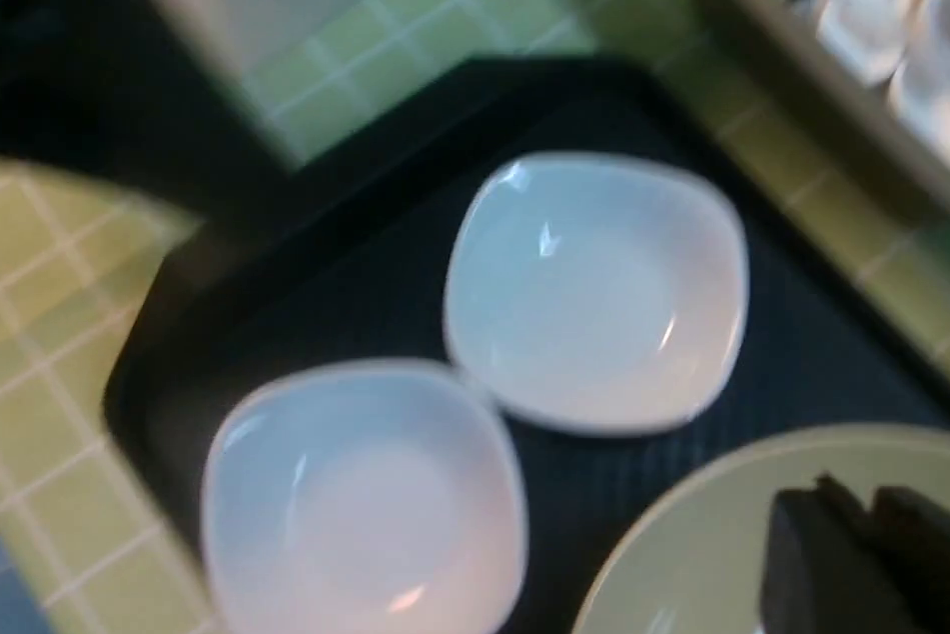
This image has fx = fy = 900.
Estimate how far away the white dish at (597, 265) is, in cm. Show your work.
Physical span ≈ 13.2 cm
Edge pixels: (447, 274), (745, 313)
Span in pixels = √((745 - 447)² + (313 - 274)²) = 301 px
Distance = focal length · physical span / span in pixels = 900 · 13.2 / 301 = 39.5 cm
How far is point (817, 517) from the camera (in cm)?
10.0
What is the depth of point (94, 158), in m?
0.222
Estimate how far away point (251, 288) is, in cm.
41.2
